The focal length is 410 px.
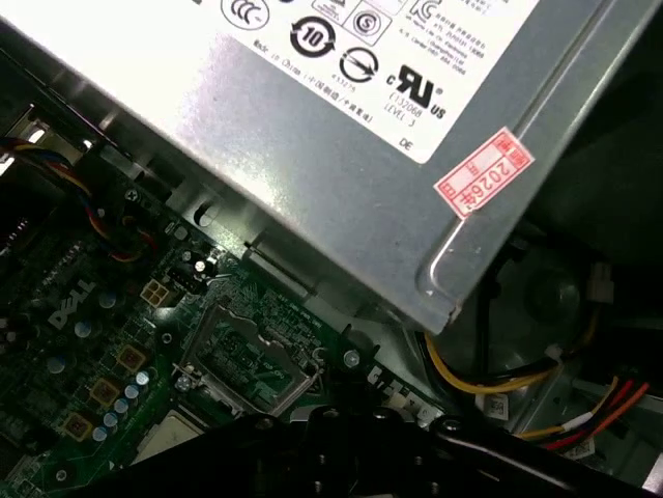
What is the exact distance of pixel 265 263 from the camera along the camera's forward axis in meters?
0.204

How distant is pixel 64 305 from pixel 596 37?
0.220 metres

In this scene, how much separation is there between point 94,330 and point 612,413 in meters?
0.223

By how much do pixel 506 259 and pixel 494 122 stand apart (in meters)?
0.169

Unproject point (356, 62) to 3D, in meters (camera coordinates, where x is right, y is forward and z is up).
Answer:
(0.004, 0.062, 0.029)

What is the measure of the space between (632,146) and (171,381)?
8.08 inches

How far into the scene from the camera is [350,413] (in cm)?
12.0

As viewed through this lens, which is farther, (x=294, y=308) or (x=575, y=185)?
(x=294, y=308)

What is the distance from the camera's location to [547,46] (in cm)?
6.4

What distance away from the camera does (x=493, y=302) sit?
0.703 feet

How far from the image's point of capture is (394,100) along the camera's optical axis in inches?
2.43

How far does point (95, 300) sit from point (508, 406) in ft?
0.686

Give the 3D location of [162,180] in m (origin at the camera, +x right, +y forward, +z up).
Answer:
(-0.085, 0.208, 0.039)

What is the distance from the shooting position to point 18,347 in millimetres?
189

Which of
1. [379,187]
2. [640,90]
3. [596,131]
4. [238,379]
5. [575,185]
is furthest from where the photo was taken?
[238,379]

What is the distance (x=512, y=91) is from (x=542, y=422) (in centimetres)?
19.3

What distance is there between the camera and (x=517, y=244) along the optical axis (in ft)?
0.701

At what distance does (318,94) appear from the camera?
6.1 centimetres

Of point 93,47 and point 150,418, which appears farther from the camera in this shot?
point 150,418

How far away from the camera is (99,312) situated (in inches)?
7.62

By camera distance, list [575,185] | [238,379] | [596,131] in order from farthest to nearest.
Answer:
1. [238,379]
2. [575,185]
3. [596,131]

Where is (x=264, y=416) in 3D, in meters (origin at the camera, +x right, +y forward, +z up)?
(-0.017, 0.109, -0.042)

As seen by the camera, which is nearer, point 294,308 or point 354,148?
point 354,148
